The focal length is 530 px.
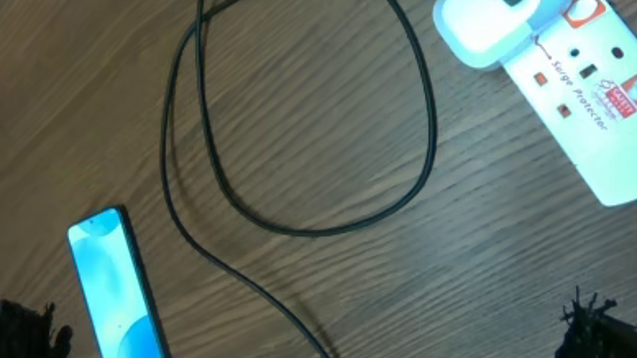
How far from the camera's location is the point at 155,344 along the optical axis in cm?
46.8

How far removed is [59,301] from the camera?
1.737 ft

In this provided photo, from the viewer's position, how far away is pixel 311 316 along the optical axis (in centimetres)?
41.1

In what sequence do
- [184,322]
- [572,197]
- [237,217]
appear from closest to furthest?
[572,197] < [237,217] < [184,322]

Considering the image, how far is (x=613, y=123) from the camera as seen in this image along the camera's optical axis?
292 mm

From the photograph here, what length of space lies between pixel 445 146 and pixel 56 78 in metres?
0.383

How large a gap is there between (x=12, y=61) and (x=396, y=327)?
1.517 feet

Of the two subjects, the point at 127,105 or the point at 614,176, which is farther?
the point at 127,105

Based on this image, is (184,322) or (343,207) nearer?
(343,207)

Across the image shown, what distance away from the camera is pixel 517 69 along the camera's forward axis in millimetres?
310

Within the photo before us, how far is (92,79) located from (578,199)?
41.8 cm

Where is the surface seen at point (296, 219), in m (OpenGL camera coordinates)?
(-0.017, -0.030, -0.410)

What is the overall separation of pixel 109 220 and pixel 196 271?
3.89 inches

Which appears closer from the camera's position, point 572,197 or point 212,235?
point 572,197

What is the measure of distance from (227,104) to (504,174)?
219 millimetres

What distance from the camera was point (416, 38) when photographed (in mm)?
359

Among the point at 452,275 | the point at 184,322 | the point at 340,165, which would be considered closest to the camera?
the point at 452,275

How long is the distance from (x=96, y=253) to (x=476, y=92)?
1.190ft

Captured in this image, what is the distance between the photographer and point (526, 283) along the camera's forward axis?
1.127ft

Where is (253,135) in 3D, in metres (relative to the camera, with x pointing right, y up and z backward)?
(-0.051, 0.035, -0.420)

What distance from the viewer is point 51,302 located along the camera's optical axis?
21.04 inches

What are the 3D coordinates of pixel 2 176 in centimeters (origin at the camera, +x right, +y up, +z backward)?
(-33.4, 0.3, -55.5)

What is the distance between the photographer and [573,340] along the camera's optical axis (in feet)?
0.311
